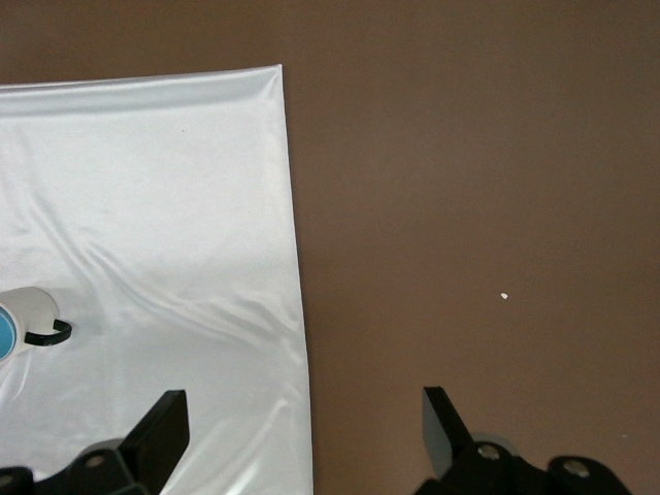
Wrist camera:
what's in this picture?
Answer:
A white mug with a blue inside and a black handle lies on its side on a shiny white cloth, with black gripper fingers at the bottom of the frame.
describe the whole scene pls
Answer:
A shiny, slightly wrinkled white cloth covers the left part of a brown surface, and a white mug with a black handle is partly cut off at the left edge. The right side is bare apart from a tiny white speck. Two black gripper fingers reach in from the bottom, one on each side.
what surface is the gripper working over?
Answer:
a plain brown surface, partly covered by a cloth
what depth is the cloth at (x=155, y=186) at
Give it in meters. No need to be exact. Reply in plain English.
Answer:
Roughly 0.58m from the viewpoint.
Camera-to-mug at (x=29, y=307) range? Give it in meters. No need to be exact. Reply in plain English.
Answer:
Estimated at 0.54m.
